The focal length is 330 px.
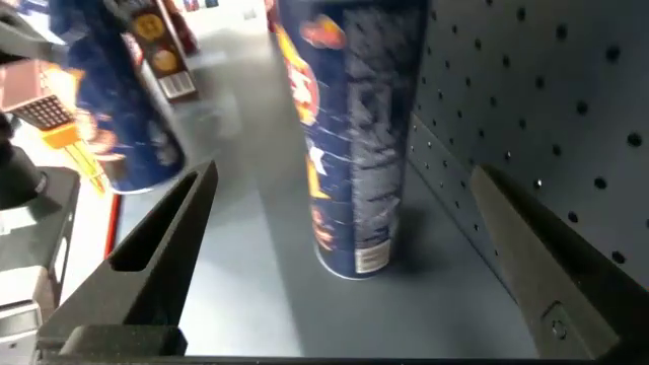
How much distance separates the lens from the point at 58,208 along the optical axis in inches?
20.18

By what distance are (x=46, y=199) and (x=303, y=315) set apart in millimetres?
493

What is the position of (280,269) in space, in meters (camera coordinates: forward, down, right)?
(0.278, 0.074, -0.035)

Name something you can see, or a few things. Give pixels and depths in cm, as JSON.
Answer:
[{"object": "held can", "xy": [112, 101], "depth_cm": 23.1}]

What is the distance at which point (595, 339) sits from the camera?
0.215 ft

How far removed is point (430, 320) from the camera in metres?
0.241

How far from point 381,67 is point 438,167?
0.165 metres

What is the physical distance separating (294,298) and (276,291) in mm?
16

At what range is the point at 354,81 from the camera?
0.141m

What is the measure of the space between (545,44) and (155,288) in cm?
18.4

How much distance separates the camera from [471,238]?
26.9 centimetres

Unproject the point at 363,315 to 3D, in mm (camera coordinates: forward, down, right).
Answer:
(249, 102, 31)

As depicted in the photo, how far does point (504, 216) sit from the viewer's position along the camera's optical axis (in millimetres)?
99

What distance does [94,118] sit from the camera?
230 millimetres

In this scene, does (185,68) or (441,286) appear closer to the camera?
(441,286)

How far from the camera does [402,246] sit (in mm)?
279

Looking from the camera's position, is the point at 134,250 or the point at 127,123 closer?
the point at 134,250

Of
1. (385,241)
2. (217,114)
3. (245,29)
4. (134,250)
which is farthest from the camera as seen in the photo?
(245,29)
